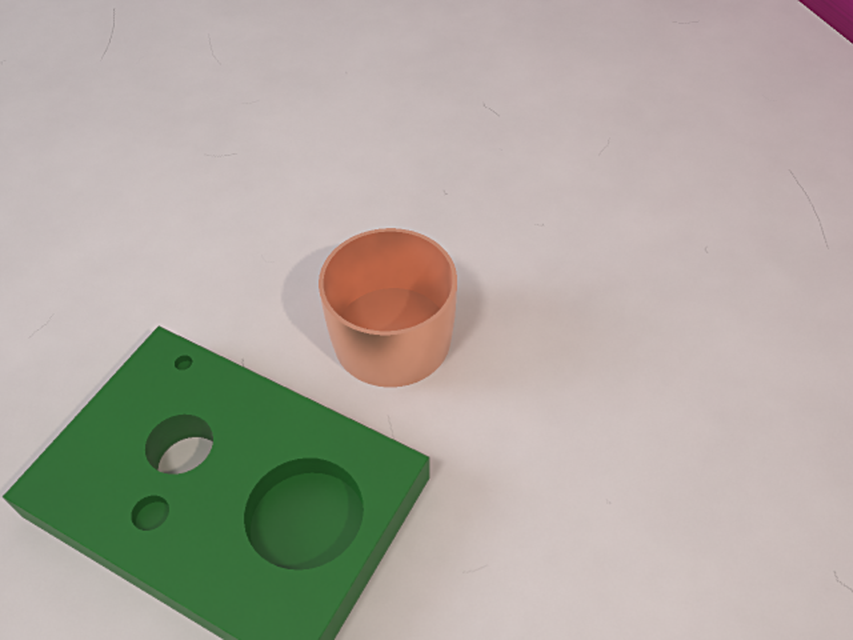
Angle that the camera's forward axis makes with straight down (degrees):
37
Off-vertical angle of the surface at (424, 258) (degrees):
1
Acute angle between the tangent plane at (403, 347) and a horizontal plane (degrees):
89
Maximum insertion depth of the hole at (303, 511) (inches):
0.6
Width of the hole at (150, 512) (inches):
0.6
